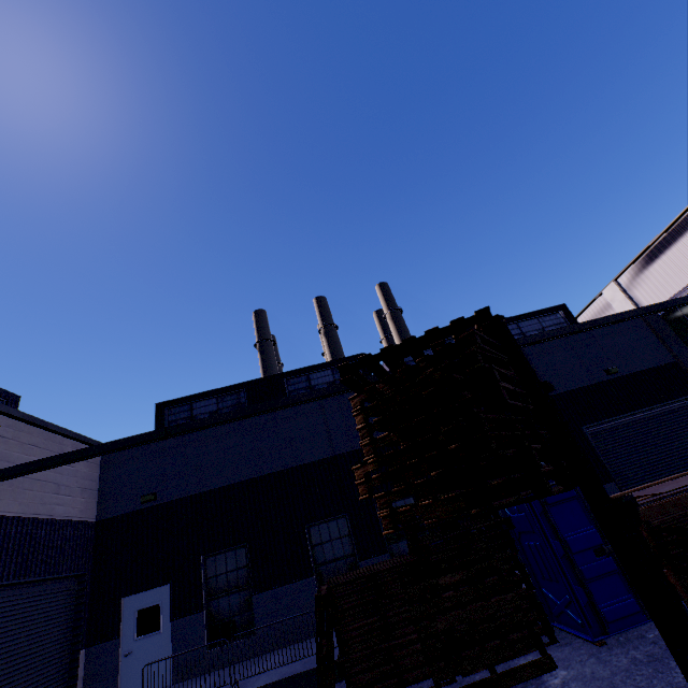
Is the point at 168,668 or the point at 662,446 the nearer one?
the point at 168,668

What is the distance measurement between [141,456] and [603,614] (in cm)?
1409

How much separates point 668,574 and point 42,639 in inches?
577

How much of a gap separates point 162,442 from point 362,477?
1153cm

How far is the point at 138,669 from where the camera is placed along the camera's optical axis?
10.1 m

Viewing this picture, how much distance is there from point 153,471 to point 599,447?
55.3ft

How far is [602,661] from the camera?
210 inches

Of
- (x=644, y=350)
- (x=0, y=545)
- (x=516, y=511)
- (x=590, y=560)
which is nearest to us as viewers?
(x=590, y=560)

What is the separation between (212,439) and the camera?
13.3 meters

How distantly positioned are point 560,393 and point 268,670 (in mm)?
13329

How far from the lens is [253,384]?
17641 mm

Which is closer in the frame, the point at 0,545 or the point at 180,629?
the point at 0,545

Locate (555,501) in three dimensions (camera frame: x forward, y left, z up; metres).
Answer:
(6.93, -4.26, -3.17)

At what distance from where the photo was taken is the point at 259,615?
10.6 meters

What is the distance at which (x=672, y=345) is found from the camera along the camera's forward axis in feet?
48.4

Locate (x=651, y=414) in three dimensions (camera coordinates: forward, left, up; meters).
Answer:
(13.77, -12.32, -2.82)

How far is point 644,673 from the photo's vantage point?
4.76 meters

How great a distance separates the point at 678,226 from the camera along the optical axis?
14.2 metres

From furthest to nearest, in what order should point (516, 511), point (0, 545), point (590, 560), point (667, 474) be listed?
1. point (667, 474)
2. point (0, 545)
3. point (516, 511)
4. point (590, 560)

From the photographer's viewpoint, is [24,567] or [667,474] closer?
[24,567]

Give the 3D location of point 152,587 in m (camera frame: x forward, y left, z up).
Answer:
(11.00, 6.14, -7.79)

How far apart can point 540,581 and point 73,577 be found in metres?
13.3

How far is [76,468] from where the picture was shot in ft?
38.3
